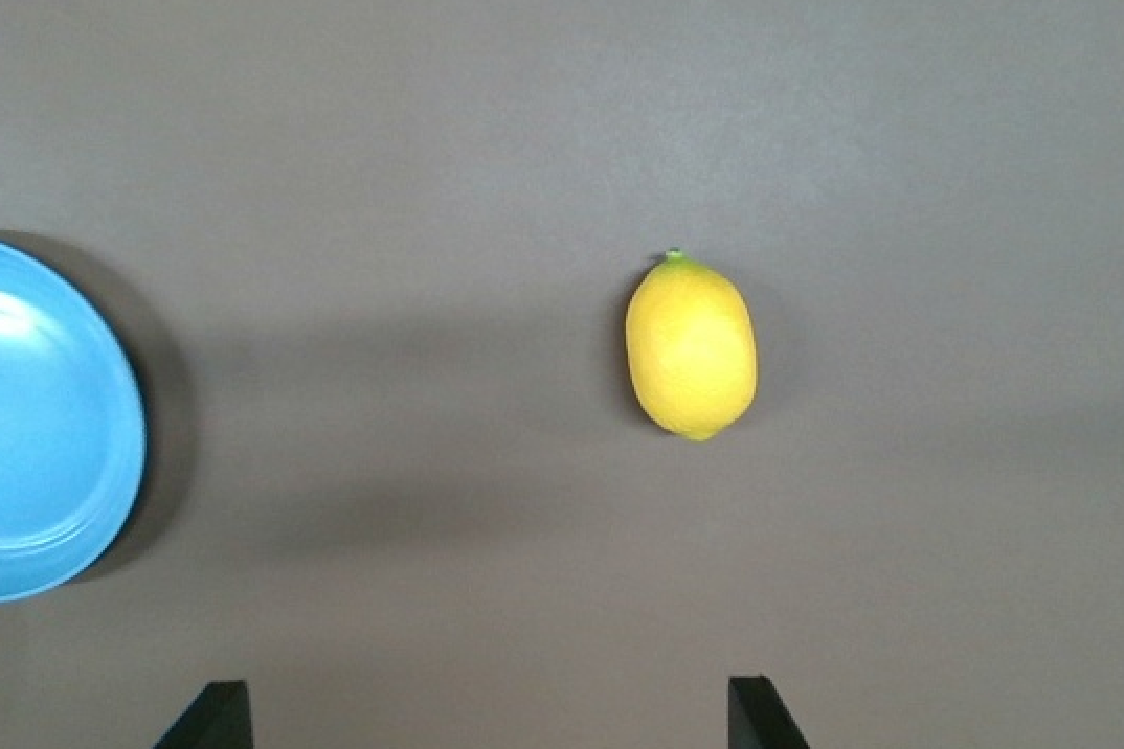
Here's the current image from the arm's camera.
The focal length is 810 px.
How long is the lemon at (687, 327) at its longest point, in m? My estimate is 0.085 meters.
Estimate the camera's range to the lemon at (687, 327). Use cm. Estimated at 37.1 centimeters.
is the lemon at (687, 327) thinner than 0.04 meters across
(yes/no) No.
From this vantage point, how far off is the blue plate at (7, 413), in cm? Somewhere near 43.2 centimeters.
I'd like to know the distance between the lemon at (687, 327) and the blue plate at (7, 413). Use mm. ~362 millimeters
